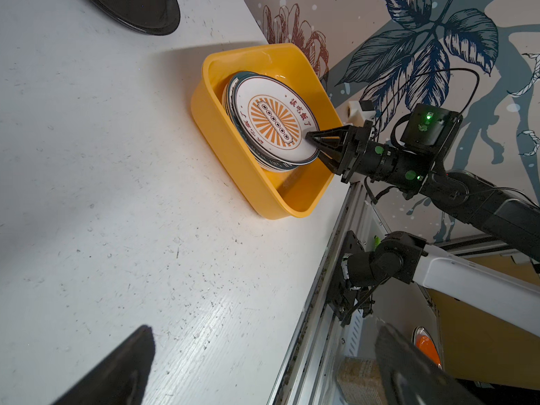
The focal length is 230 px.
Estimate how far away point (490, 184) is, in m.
0.331
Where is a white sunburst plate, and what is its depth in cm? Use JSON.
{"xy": [276, 117], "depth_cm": 42.7}
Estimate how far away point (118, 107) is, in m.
0.273
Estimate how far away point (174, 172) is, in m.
0.299
